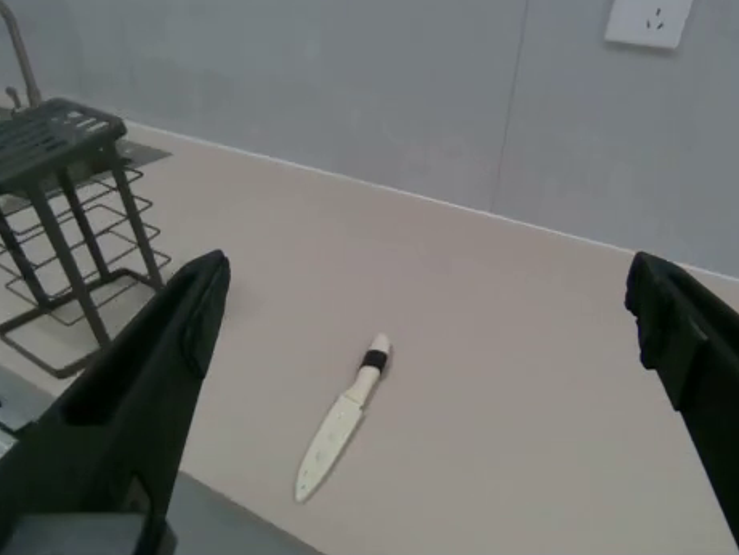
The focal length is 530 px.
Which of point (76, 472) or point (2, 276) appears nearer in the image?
point (76, 472)

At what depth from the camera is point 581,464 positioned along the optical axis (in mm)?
428

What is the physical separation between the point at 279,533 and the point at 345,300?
0.27m

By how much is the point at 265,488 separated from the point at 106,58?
3.482 ft

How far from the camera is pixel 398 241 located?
0.69 m

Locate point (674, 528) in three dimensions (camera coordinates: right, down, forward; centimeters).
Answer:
(23.1, 19.1, 38.3)

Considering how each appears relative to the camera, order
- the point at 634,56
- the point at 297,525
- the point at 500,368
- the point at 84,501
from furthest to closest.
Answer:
1. the point at 634,56
2. the point at 500,368
3. the point at 297,525
4. the point at 84,501

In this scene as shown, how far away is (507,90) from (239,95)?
0.52 meters

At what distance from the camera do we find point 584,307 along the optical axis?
58.3 cm

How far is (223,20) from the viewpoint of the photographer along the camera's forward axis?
924 mm

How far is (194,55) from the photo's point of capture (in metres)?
1.00

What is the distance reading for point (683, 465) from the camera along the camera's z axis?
423mm

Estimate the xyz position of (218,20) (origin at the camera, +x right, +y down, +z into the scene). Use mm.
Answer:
(-264, -452, 930)

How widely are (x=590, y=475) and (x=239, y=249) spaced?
1.599 feet

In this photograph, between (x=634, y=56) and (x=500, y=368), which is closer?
(x=500, y=368)

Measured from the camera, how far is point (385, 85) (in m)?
0.83

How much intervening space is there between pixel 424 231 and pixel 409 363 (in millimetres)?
245

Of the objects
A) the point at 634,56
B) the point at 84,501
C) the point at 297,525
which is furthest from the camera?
the point at 634,56

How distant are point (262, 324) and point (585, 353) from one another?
0.34 m

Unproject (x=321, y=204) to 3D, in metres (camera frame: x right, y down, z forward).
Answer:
(-0.070, -0.108, 0.778)

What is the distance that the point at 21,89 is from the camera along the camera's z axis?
1.29 meters

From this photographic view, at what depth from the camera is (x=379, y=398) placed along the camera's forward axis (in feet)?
1.60

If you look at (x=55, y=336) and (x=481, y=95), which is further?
(x=481, y=95)
